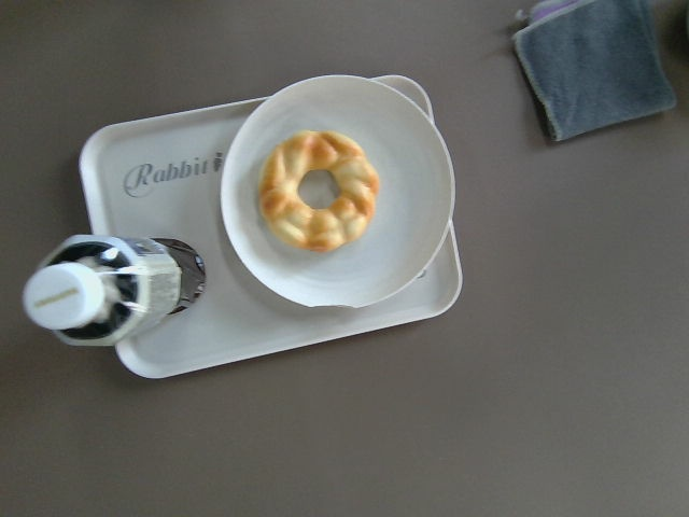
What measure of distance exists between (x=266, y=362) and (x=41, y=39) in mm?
345

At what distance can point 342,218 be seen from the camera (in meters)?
0.426

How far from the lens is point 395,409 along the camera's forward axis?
1.516ft

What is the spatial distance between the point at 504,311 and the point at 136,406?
1.137ft

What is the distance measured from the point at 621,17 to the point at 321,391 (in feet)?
1.487

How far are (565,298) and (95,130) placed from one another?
45.8cm

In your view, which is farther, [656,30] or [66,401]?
[656,30]

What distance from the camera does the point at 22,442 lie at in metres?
0.432

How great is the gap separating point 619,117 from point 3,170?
1.848ft

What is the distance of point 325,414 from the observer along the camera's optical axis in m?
0.456

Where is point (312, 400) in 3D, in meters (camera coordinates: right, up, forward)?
(-0.030, -0.131, 0.455)

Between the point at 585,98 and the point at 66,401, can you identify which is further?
the point at 585,98

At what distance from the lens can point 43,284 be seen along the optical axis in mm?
250

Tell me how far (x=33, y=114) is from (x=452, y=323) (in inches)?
16.41

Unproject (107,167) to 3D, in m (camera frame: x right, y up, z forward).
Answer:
(-0.209, 0.078, 0.435)

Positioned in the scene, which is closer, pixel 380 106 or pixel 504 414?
pixel 380 106

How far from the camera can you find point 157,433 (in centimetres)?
44.3

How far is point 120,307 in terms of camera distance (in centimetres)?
27.2

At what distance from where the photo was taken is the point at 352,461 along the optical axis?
0.459 meters

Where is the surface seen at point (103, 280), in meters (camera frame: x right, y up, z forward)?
(-0.128, -0.012, 0.263)

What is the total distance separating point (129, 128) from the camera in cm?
43.3
